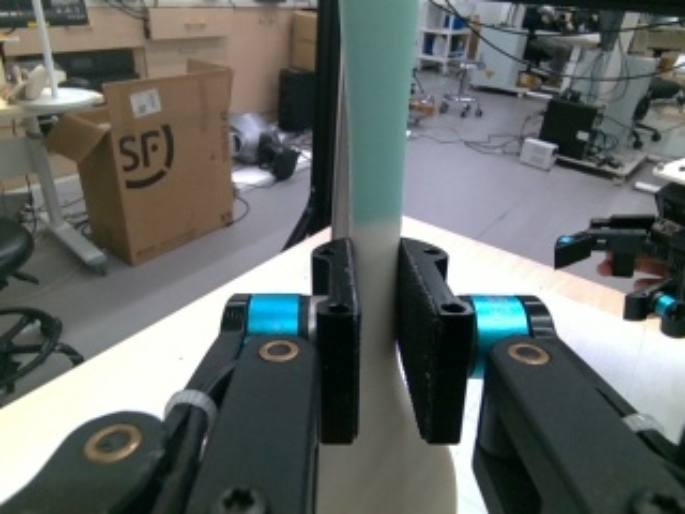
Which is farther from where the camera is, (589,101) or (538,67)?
(538,67)

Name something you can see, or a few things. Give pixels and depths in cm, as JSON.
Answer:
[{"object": "utensil", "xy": [373, 161], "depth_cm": 8.7}]

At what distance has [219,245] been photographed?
1.91 metres

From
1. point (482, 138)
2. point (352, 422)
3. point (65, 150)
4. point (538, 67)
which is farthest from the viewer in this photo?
point (538, 67)

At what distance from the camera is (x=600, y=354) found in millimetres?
533

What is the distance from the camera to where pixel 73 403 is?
16.62 inches

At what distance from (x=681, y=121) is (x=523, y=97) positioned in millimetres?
1394

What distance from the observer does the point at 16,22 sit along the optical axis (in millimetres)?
1432

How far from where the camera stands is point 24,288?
154.8cm

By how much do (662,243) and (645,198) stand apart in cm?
276.4

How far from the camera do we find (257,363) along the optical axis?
6.5 centimetres

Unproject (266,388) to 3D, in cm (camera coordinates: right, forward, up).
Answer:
(-1.0, 6.0, -1.7)

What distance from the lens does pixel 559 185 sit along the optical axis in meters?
2.79

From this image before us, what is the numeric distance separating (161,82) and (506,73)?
4.17 meters

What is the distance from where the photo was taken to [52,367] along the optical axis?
1241 mm

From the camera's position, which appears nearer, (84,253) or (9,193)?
(84,253)

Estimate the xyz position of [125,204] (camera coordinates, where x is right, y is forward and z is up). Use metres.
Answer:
(-0.757, 1.590, 0.182)

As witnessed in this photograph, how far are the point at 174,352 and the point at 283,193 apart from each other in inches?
77.10
